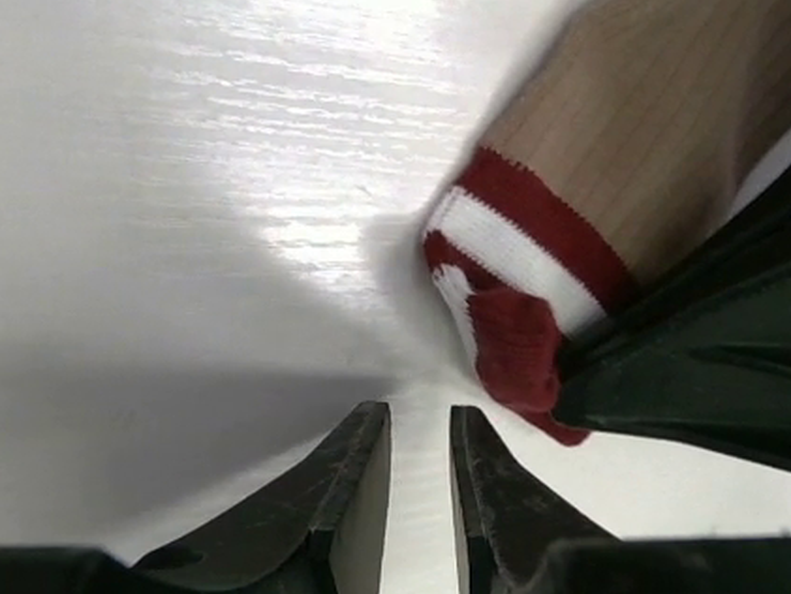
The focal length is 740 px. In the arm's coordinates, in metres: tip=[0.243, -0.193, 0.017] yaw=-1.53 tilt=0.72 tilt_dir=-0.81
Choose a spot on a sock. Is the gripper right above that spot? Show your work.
Sock: pixel (626, 147)
Going straight down, the gripper lands at: (390, 395)
Offset right in the image ≈ 0.057 m
Offset up in the image ≈ 0.047 m
Image right, in the arm's axes = (cos(yaw), sin(yaw)) = (cos(-1.53), sin(-1.53)) = (0.041, -0.999)
Image up, in the arm's axes = (-sin(yaw), cos(yaw)) = (0.999, 0.041)
Move = offset right · image right + offset up · image up = 0.057 · (0.041, -0.999) + 0.047 · (0.999, 0.041) = (0.049, -0.055) m
Goal = tip + move = (0.243, -0.193) + (0.049, -0.055) = (0.292, -0.248) m
Length of the move = √(0.049² + (-0.055)²) = 0.074 m
Lined up (within 0.02 m)? 0.074 ≥ 0.02, so no
